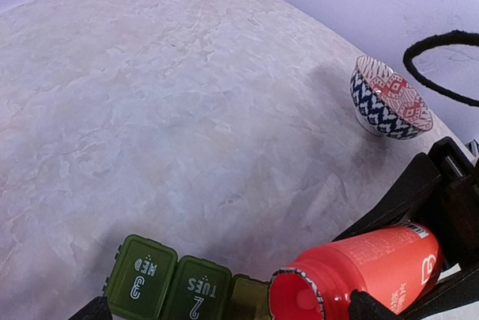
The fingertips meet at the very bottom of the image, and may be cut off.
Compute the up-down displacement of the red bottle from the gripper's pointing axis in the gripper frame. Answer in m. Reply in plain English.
Go 0.006 m up.

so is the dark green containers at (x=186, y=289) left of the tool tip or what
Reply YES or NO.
YES

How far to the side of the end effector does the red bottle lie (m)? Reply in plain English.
0.053 m right, roughly.

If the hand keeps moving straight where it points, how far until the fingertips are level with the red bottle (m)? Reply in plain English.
Close to 0.006 m.

